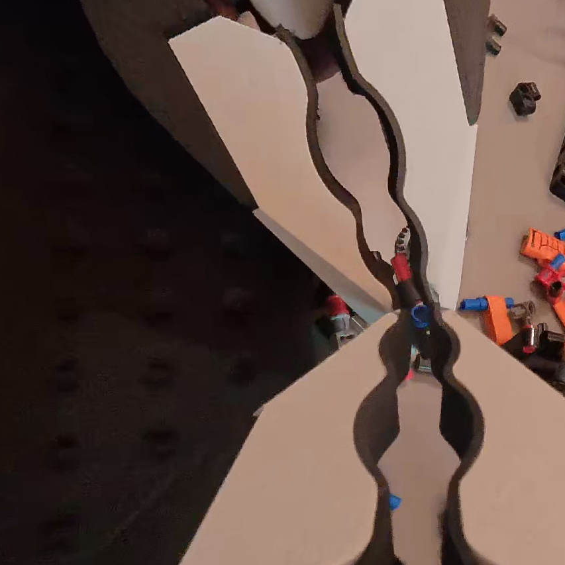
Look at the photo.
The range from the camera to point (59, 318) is 0.178 metres.
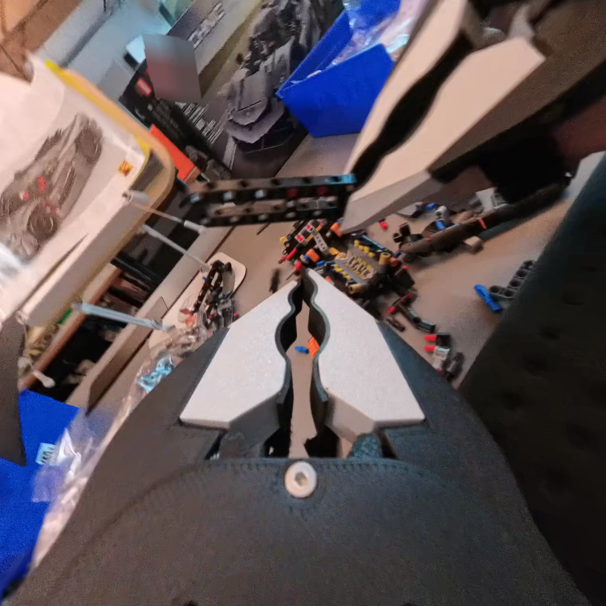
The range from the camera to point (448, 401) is 0.068 metres.
